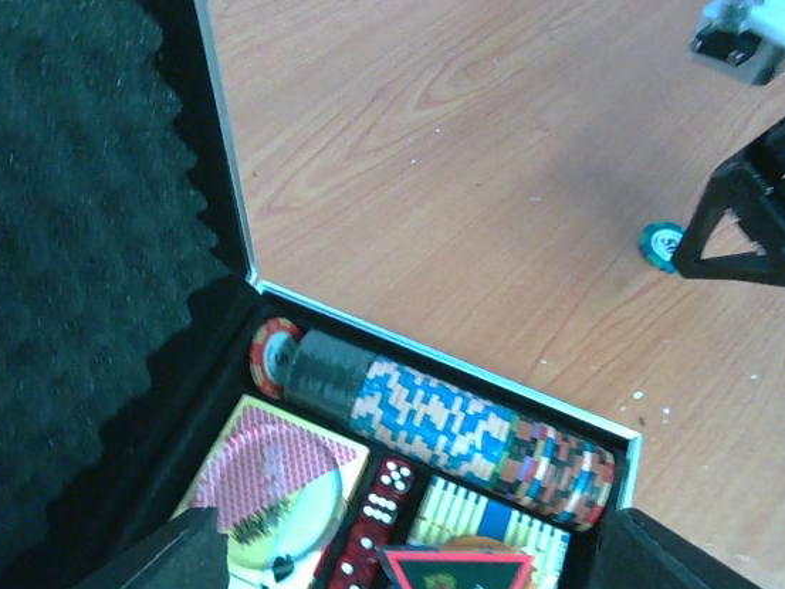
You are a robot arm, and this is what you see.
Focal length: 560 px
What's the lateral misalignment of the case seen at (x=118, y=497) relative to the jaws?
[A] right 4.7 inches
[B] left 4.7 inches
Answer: [B] left 4.7 inches
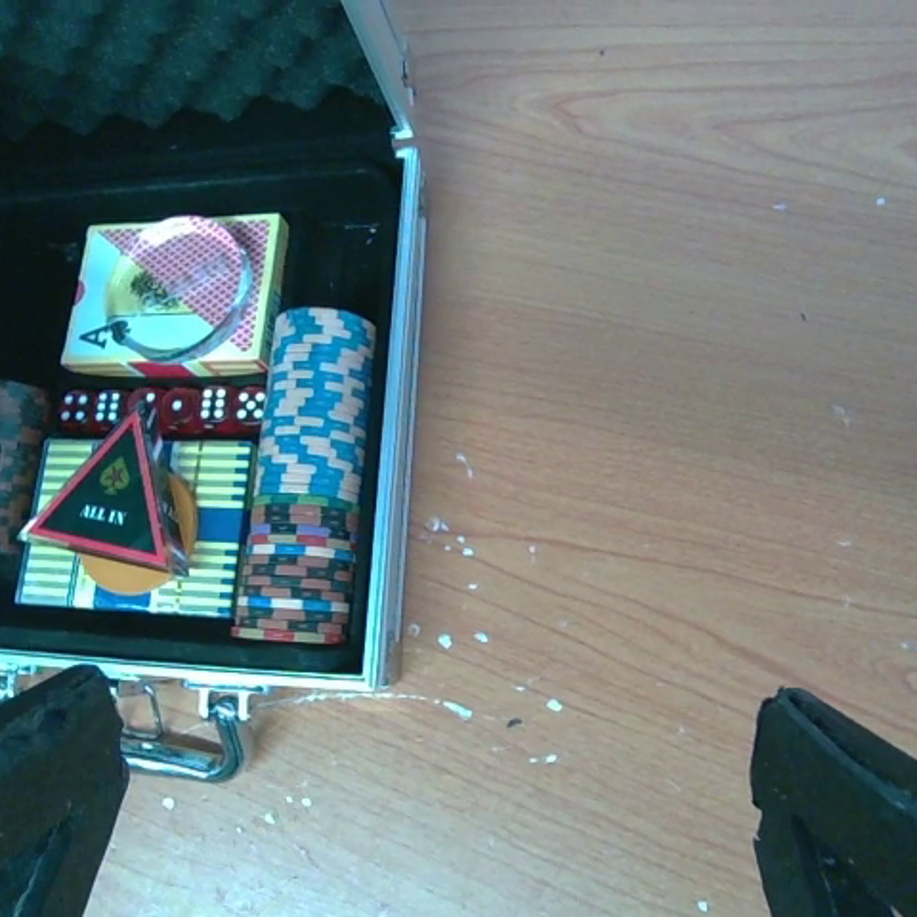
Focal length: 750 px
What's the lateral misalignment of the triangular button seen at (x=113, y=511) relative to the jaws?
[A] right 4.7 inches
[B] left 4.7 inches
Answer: [B] left 4.7 inches
